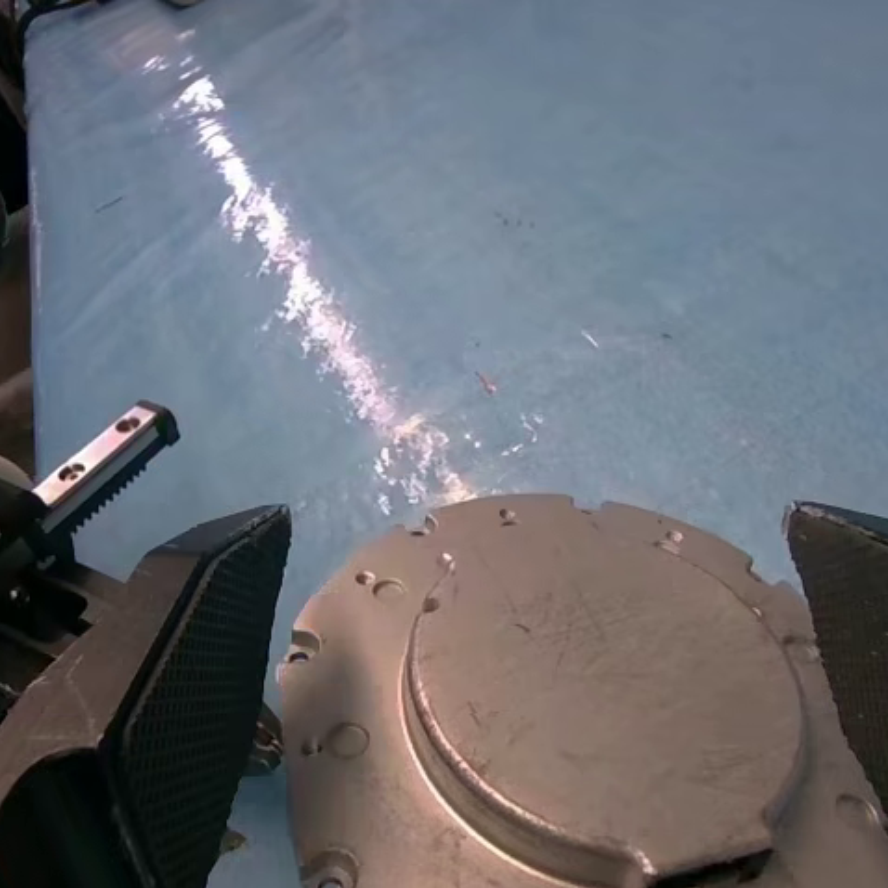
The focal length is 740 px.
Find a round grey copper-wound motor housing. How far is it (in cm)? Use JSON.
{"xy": [545, 695], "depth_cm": 8.7}
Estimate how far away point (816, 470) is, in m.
0.203
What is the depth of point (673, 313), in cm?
24.7
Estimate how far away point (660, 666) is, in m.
0.088
